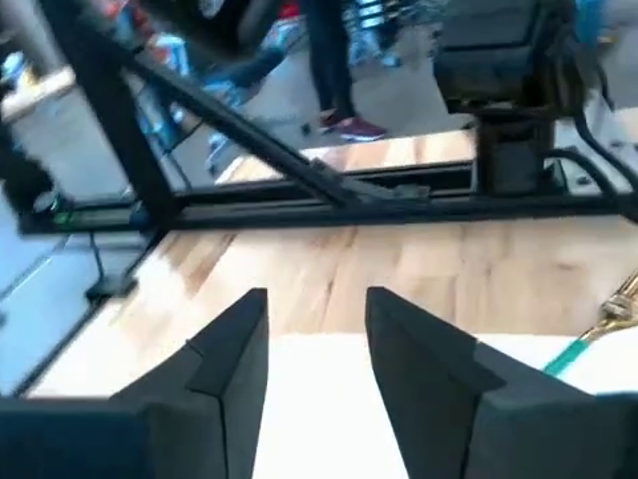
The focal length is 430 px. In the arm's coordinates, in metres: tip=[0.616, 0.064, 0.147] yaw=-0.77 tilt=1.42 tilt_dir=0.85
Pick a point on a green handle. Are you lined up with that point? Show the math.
Green handle: at (577, 350)
Going straight down, the gripper lands: below the picture
Error right in the picture: about 0.119 m
Error up in the picture: about 0.083 m
Picture right, in the arm's axes = (cos(yaw), sin(yaw)) = (cos(-0.77), sin(-0.77)) = (0.718, -0.696)
Picture up, in the arm's axes = (-sin(yaw), cos(yaw)) = (0.696, 0.718)
Move = error right * picture right + error up * picture up = 0.119 * (0.718, -0.696) + 0.083 * (0.696, 0.718) = (0.143, -0.023) m
Goal = tip + move = (0.616, 0.064) + (0.143, -0.023) = (0.759, 0.041) m
Length of the move = sqrt(0.143^2 + (-0.023)^2) = 0.145 m
Lined up (within 0.02 m)? 0.145 >= 0.02, so no
